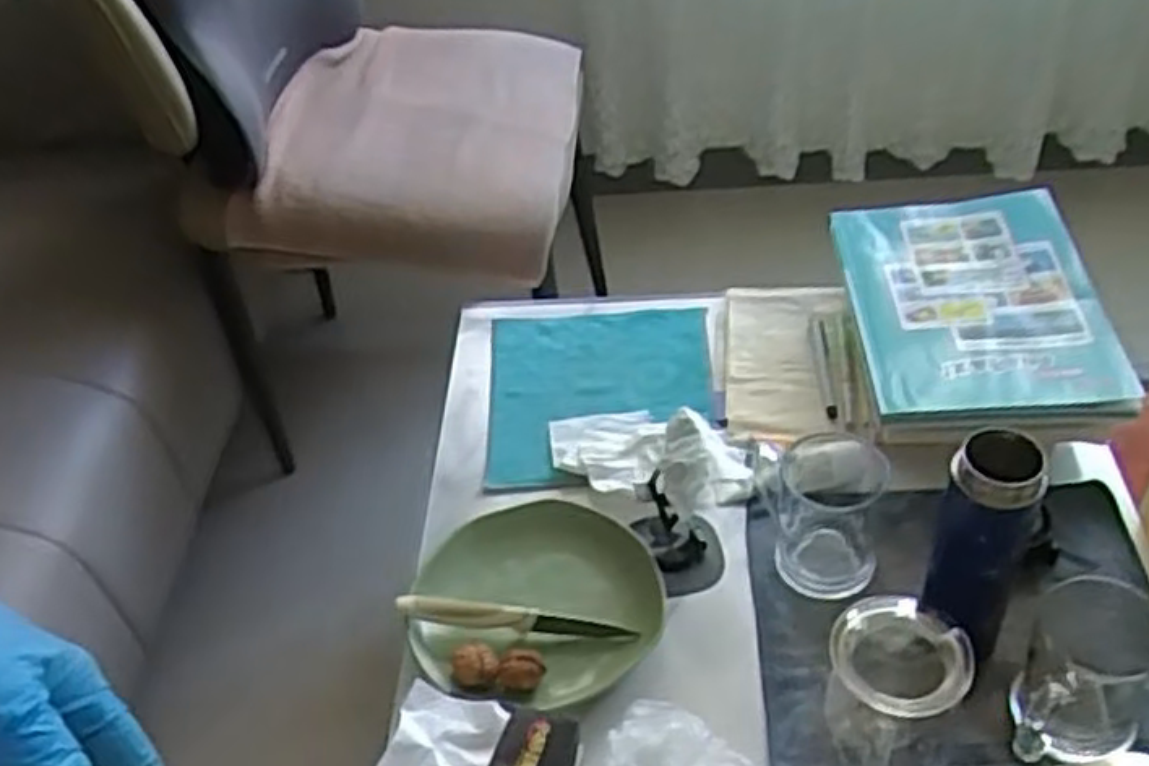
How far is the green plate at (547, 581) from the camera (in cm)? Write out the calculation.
Edge pixels: (397, 603), (666, 603)
Real size ~ 21.7 cm
Apparent size = 666 - 397 = 269 px
Focal length ~ 1110 px
Distance = focal length * real size / apparent size = 1110 * 21.7 / 269 = 89.5 cm
